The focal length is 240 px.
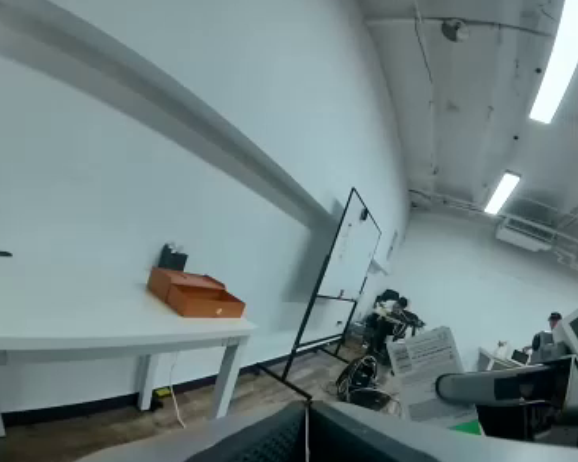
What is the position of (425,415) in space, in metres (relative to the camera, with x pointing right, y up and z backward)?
(0.130, -0.169, -0.160)

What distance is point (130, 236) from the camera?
41.96 inches

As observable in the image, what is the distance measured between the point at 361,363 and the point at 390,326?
2562 millimetres

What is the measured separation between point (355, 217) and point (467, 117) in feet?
7.940

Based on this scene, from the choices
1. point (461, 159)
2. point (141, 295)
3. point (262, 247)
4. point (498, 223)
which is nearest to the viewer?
point (141, 295)

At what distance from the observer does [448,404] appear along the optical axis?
0.153 m

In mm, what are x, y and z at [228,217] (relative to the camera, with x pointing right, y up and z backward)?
(-391, 94, -1570)

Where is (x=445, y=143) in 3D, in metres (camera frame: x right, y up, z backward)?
(2.508, 1.559, -3.516)

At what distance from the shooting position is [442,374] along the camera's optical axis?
0.570ft

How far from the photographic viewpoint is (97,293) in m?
0.638

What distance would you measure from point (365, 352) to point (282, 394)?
2.913 meters

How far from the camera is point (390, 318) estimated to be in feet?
13.104

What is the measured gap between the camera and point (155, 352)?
1.828ft

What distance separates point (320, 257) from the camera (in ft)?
9.055

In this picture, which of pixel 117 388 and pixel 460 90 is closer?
pixel 117 388

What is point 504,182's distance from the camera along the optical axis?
2862mm

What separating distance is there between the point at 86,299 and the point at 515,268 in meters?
6.849

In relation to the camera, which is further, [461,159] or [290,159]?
[461,159]

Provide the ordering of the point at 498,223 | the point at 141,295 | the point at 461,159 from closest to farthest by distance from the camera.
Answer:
the point at 141,295
the point at 461,159
the point at 498,223

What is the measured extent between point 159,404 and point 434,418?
1.675m

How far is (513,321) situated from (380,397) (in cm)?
465.2

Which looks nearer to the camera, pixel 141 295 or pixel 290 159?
pixel 141 295

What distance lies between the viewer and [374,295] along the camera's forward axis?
16.604ft
